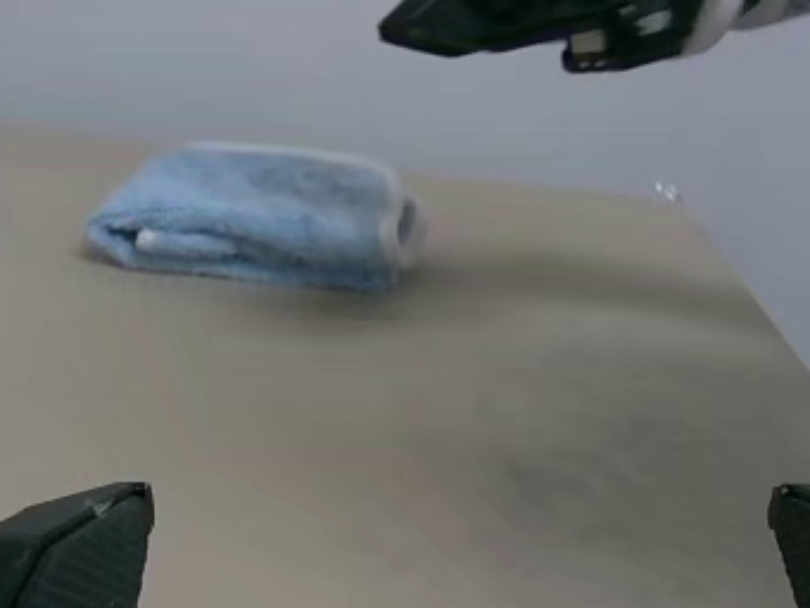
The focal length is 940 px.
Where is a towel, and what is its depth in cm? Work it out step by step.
Location: (250, 219)
Edge pixels: (106, 197), (420, 231)
Apparent span = sqrt((420 - 106)^2 + (231 - 197)^2) = 316 px
Physical span: about 15.6 cm
Depth = focal length * physical span / apparent span = 940 * 15.6 / 316 = 46.4 cm
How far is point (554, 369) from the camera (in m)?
0.402
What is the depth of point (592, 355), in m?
0.419
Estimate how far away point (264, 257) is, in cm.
45.7
